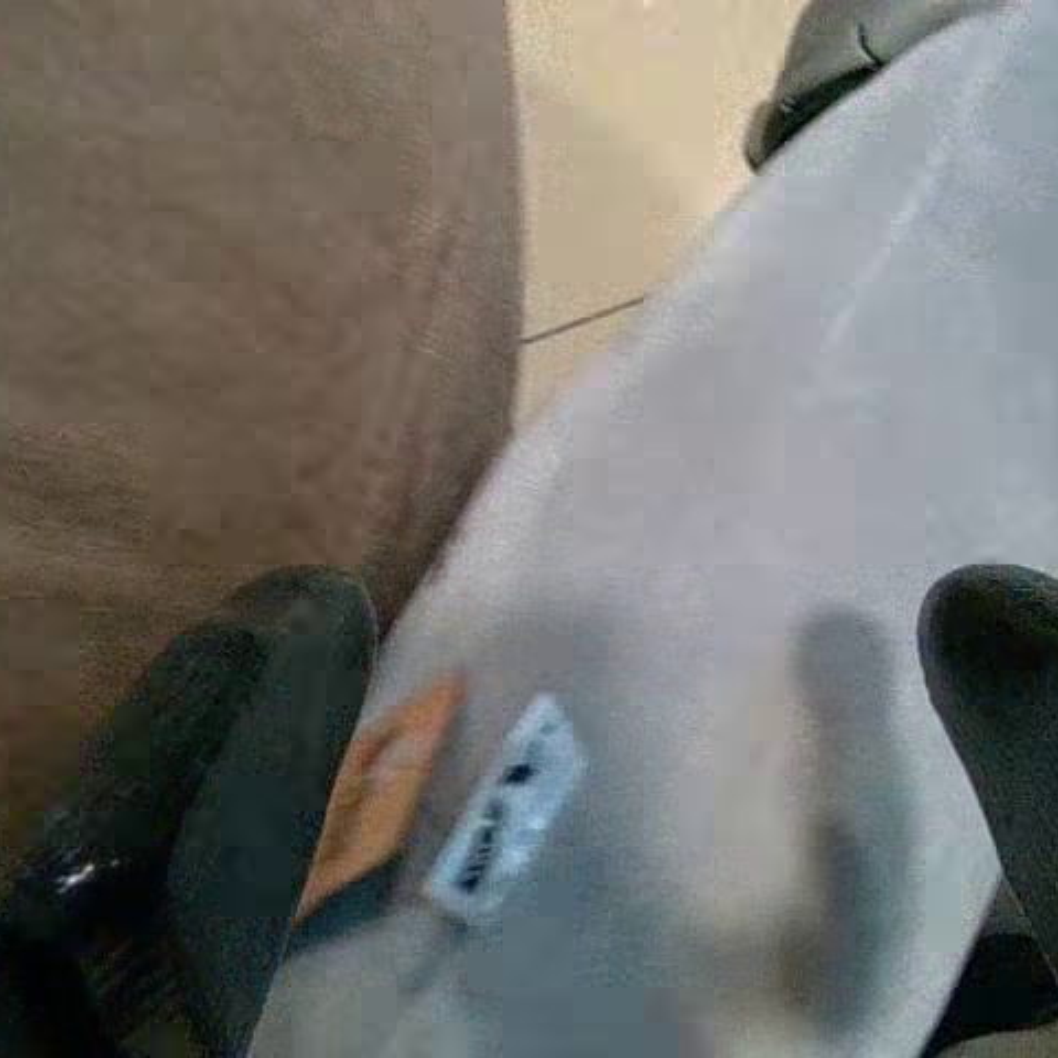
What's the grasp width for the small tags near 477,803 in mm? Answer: 11 millimeters.
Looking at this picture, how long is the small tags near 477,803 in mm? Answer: 28 millimeters.
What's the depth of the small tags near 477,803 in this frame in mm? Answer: 110 millimeters.
